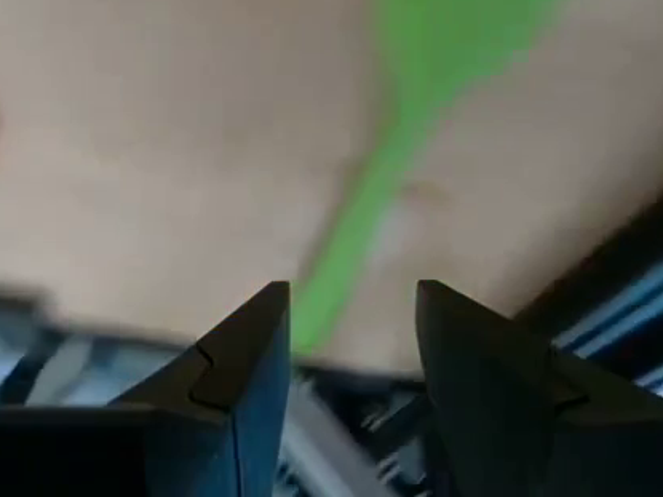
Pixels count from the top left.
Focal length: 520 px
1. The green spatula at pixel [435, 82]: left or right of the hand?
Right.
